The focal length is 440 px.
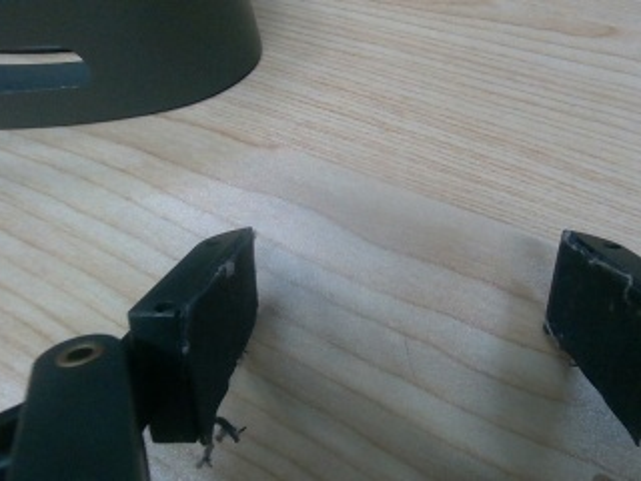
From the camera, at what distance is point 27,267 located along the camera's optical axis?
14.3 centimetres

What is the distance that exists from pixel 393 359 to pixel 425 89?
0.343ft

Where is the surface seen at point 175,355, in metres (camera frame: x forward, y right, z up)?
(0.065, -0.021, -0.017)

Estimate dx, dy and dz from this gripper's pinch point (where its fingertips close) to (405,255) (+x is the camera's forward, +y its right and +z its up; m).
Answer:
(0.019, 0.007, 0.002)

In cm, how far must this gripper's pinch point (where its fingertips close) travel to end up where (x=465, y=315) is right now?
2.8

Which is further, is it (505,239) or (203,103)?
(203,103)

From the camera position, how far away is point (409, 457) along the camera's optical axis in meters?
0.104

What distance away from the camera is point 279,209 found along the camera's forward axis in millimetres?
143

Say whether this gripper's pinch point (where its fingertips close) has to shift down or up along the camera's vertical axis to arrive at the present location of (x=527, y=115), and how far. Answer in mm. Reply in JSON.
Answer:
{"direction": "up", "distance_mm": 53}

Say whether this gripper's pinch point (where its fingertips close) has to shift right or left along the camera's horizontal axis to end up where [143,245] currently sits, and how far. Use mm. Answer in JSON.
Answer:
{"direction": "left", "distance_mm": 74}

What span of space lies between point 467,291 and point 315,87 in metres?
0.099

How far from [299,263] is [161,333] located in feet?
0.229

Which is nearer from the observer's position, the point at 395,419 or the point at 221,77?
the point at 395,419

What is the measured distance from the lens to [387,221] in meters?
0.137

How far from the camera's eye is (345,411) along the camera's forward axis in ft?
0.363

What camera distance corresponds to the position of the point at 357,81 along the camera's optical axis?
16.9 cm

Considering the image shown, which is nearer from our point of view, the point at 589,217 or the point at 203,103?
the point at 589,217

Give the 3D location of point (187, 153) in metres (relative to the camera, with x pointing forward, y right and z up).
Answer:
(0.159, -0.047, 0.031)

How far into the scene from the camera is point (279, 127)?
6.33 inches

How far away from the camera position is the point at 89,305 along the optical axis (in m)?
0.133

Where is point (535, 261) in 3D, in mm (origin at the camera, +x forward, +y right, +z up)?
(125, 64, -6)

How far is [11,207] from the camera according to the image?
155 millimetres

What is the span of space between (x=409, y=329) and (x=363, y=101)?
90mm

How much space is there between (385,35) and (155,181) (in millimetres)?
111
